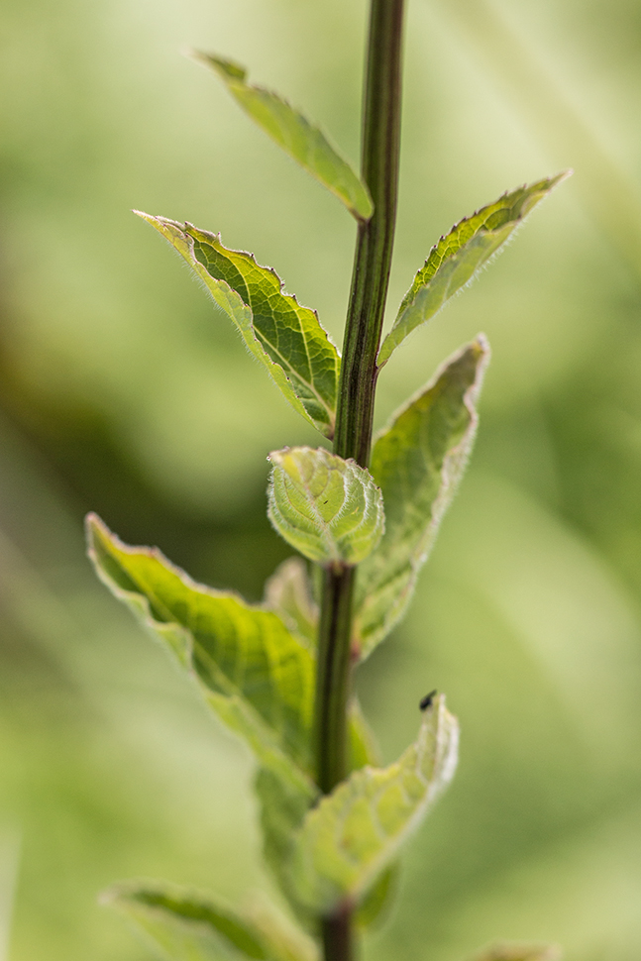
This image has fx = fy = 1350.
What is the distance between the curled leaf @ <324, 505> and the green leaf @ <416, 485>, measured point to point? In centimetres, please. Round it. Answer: About 4 centimetres.
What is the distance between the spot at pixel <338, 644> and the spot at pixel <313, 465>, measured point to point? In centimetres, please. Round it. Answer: About 4 centimetres.
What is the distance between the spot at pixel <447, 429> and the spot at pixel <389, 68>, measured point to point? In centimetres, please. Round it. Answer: About 6 centimetres.
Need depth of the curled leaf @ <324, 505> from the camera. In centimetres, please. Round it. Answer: About 18 centimetres.
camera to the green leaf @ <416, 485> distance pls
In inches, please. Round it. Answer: About 8 inches.
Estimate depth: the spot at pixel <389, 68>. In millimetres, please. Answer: About 164 millimetres.
